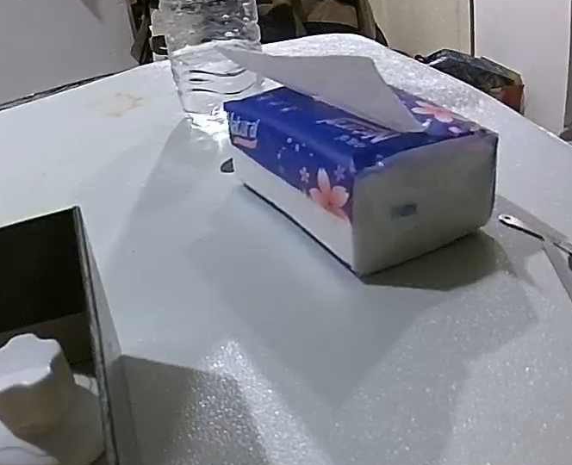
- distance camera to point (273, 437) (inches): 8.2
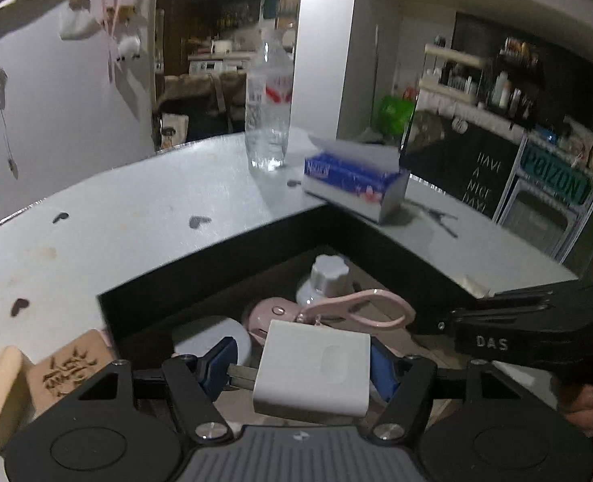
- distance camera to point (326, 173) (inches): 14.6
